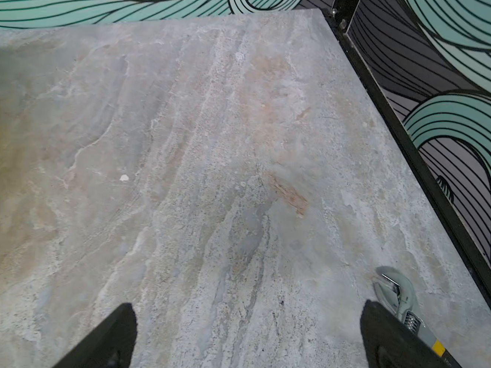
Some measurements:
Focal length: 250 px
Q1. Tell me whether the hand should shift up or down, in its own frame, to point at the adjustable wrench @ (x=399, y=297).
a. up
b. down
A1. b. down

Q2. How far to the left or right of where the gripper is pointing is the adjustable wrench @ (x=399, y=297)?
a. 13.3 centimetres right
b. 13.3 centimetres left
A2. a. 13.3 centimetres right

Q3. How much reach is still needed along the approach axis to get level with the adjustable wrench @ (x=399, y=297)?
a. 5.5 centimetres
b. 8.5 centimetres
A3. b. 8.5 centimetres

